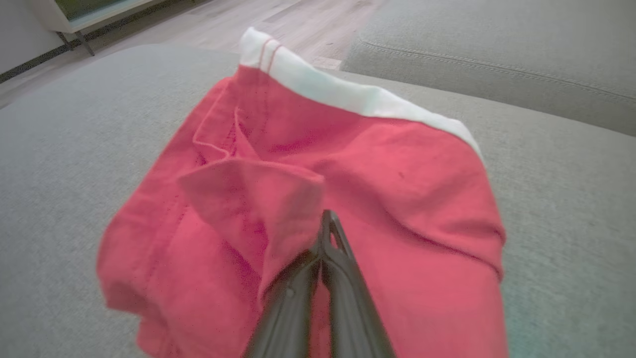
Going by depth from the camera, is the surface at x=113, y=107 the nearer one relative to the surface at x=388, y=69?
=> yes
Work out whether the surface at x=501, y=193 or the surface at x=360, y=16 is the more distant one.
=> the surface at x=360, y=16
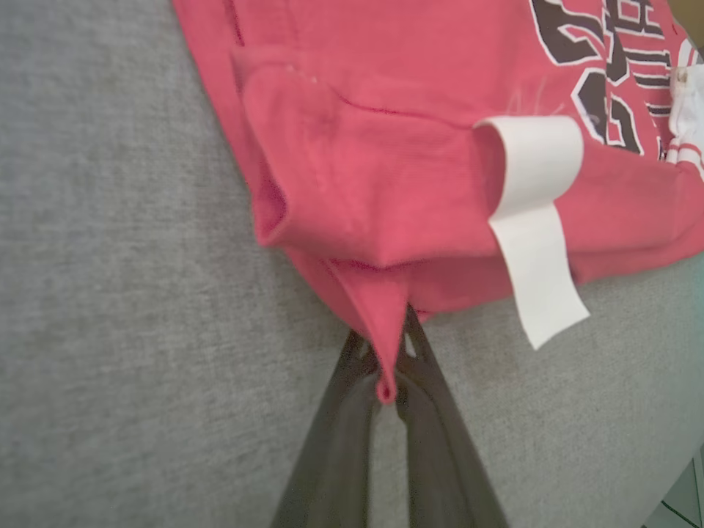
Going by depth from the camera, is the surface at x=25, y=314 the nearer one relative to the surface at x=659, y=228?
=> yes
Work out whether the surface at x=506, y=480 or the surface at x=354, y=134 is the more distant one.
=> the surface at x=506, y=480
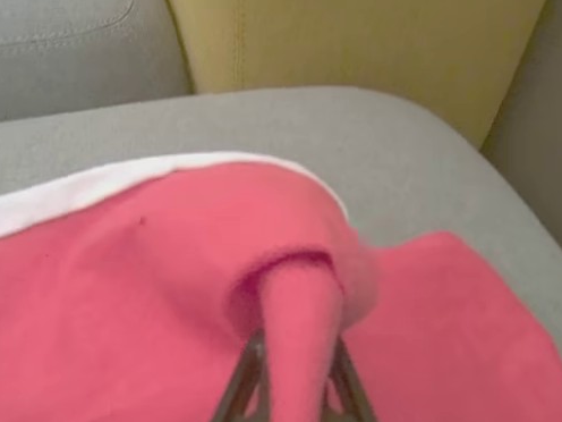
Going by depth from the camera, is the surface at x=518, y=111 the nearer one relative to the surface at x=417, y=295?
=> no
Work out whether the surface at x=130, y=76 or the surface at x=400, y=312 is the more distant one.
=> the surface at x=130, y=76
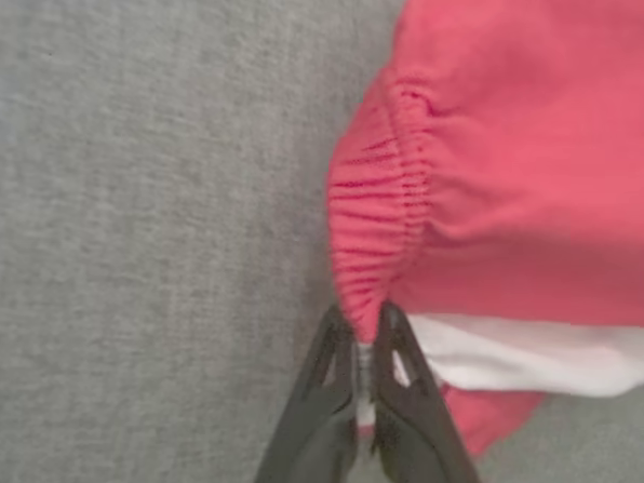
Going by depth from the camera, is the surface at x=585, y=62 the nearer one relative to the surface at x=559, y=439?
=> yes
